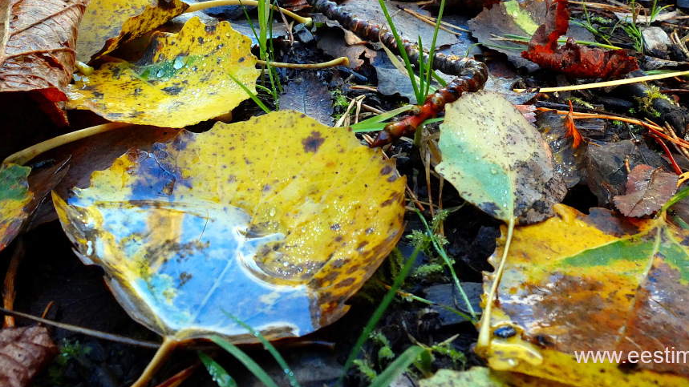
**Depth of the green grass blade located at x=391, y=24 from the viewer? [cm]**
11.6 cm

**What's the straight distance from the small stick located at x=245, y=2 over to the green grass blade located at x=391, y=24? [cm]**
5.4 cm

